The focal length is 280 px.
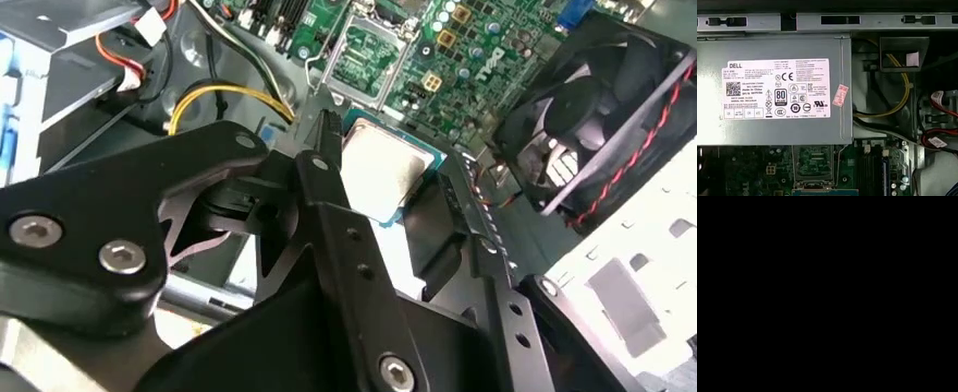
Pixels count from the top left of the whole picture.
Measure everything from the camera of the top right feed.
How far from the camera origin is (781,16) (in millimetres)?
192

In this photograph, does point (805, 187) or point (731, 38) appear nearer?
point (731, 38)

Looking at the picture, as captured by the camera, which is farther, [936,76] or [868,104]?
[868,104]

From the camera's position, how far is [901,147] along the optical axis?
344 mm

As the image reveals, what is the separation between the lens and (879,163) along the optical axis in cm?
33.1

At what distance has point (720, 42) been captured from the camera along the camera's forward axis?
0.195 m

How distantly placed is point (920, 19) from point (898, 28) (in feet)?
0.054

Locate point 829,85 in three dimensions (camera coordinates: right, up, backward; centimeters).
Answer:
(0.2, 0.9, -19.9)

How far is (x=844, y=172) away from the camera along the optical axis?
33.6 cm

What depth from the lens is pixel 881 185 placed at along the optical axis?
328 millimetres

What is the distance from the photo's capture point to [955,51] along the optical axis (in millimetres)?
274

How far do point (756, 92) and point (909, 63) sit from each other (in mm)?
116

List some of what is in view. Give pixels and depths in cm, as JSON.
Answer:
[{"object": "grey power supply", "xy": [762, 92], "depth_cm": 19.6}]

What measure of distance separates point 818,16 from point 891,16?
1.98 inches

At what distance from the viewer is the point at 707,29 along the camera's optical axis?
18.7 centimetres

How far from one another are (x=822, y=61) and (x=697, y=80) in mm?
91

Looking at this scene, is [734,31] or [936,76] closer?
[734,31]

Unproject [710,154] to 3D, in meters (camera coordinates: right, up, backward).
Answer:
(-0.130, -0.063, -0.296)
